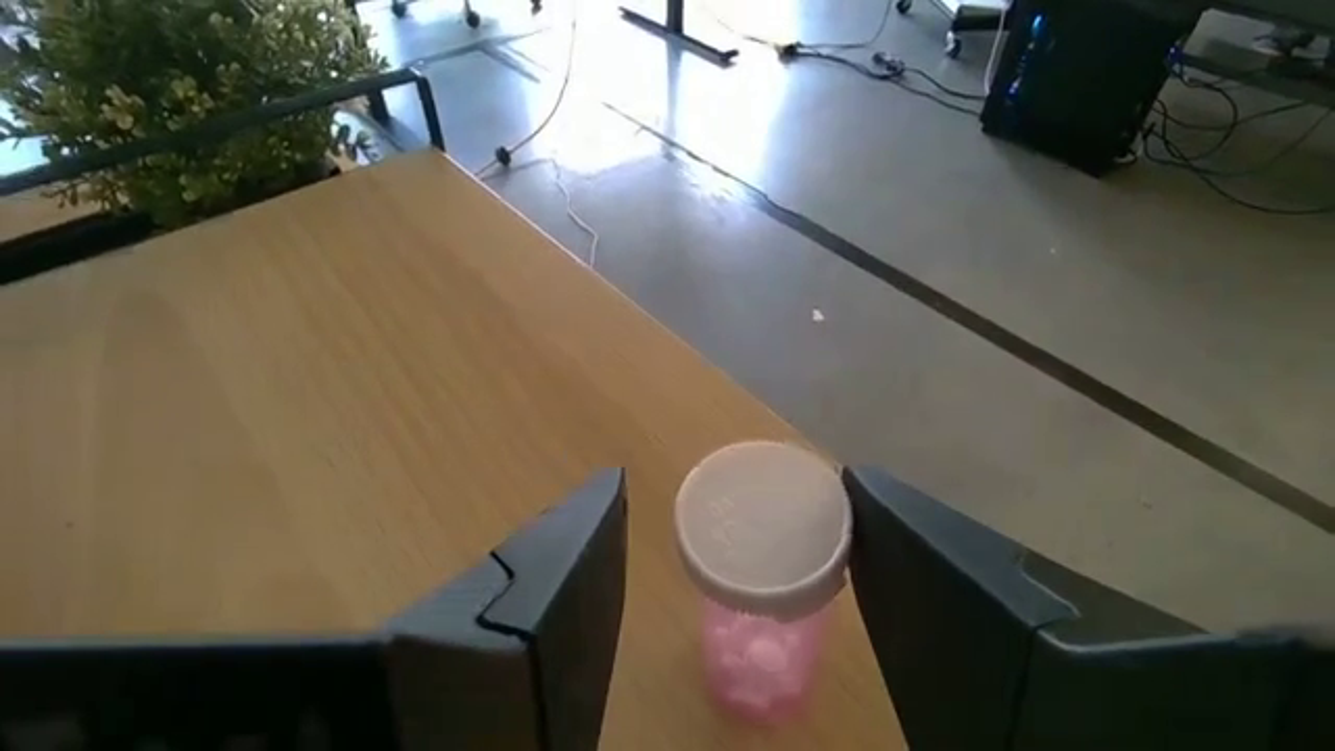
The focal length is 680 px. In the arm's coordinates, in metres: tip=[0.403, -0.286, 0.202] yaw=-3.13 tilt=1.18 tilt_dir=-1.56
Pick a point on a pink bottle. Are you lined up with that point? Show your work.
Pink bottle: at (762, 574)
Spot straight below the gripper: (747, 490)
Error right in the picture ≈ 0.001 m
Error up in the picture ≈ -0.019 m
Picture right, in the arm's axes = (cos(yaw), sin(yaw)) = (cos(-3.13), sin(-3.13)) = (-1.000, -0.012)
Picture up, in the arm's axes = (-sin(yaw), cos(yaw)) = (0.012, -1.000)
Move = error right × picture right + error up × picture up = 0.001 × (-1.000, -0.012) + (-0.019) × (0.012, -1.000) = (-0.001, 0.019) m
New position = tip + move = (0.403, -0.286) + (-0.001, 0.019) = (0.402, -0.267) m
Distance to move = √((-0.001)² + 0.019²) = 0.019 m
Lined up (within 0.02 m)? 0.019 < 0.02, so yes
